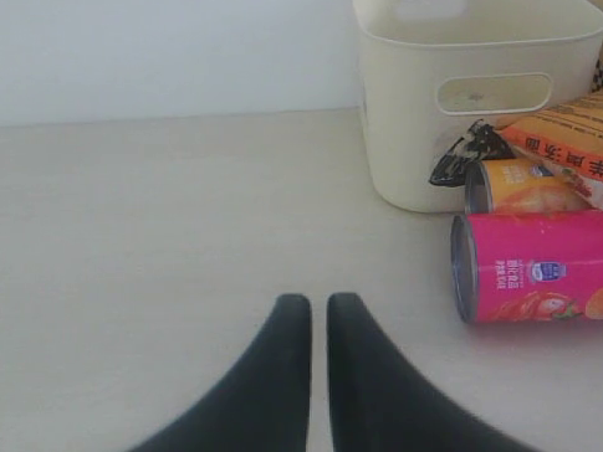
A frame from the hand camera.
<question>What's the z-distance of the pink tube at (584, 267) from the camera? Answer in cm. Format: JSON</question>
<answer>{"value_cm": 33.9}</answer>
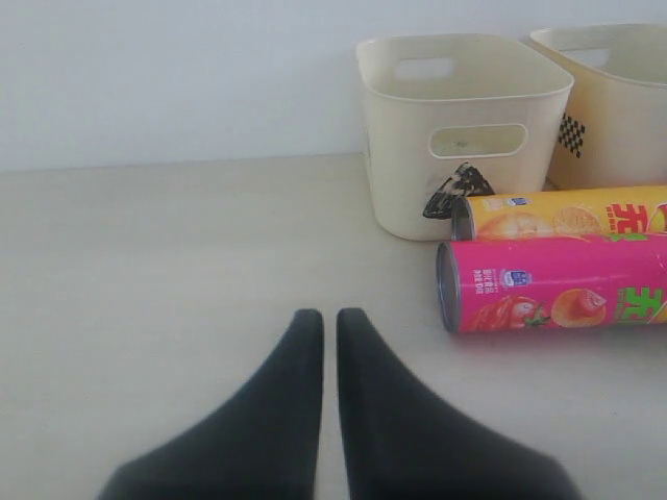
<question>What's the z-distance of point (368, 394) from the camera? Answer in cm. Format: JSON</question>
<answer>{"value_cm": 7.7}</answer>
